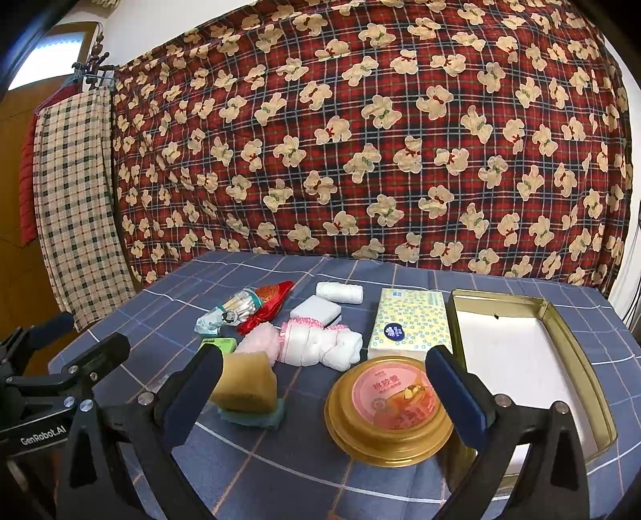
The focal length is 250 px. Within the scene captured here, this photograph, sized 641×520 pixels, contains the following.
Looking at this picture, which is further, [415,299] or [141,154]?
[141,154]

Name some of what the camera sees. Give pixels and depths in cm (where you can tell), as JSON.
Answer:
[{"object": "round gold tub", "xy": [391, 408], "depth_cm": 17.3}, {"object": "open gold tin", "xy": [577, 348]}, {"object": "red teddy-bear blanket", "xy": [361, 140], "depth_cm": 42.7}, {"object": "tissue box", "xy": [413, 324], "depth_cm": 26.8}, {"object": "blue checked tablecloth", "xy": [281, 472], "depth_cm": 16.5}, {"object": "yellow sponge", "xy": [246, 386], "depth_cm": 18.7}]

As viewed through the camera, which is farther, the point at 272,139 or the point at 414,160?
the point at 272,139

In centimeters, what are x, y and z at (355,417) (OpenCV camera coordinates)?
(2.5, 11.2, 17.0)

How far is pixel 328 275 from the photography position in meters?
0.51

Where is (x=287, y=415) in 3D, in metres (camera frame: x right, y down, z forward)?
(-0.037, 0.145, 0.224)

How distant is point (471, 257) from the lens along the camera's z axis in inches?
19.25

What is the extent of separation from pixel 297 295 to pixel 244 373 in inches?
10.10

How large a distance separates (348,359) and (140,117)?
94.6 centimetres

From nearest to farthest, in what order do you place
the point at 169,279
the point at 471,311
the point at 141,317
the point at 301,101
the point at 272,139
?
the point at 471,311
the point at 141,317
the point at 301,101
the point at 272,139
the point at 169,279

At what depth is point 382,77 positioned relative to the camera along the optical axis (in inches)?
13.98

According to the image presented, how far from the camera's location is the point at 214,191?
574 millimetres

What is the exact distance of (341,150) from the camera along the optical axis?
0.45 m

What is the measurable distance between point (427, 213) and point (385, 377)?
0.38 m

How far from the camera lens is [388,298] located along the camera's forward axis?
324 millimetres

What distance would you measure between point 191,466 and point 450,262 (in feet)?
1.92

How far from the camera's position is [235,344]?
298 millimetres

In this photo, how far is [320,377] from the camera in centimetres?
27.4
